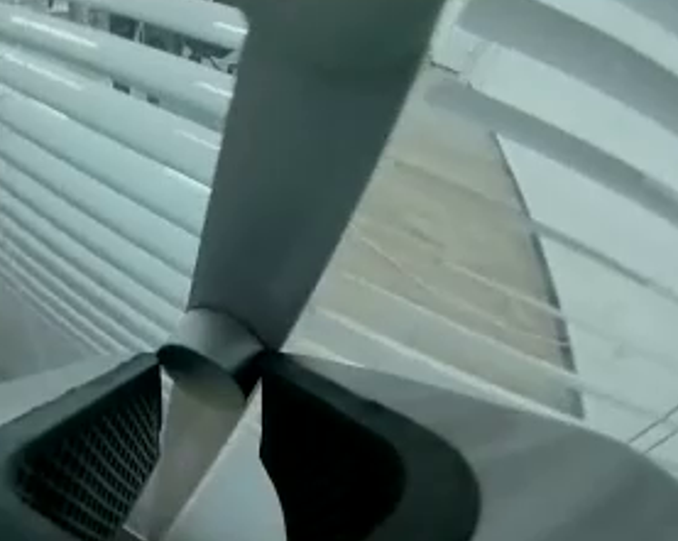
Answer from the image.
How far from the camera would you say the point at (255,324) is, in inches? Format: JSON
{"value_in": 4.3}

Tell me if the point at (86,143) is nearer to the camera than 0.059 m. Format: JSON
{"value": false}

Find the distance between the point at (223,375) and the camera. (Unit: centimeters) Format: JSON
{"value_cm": 10.3}

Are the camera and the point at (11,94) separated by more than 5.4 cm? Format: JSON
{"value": true}

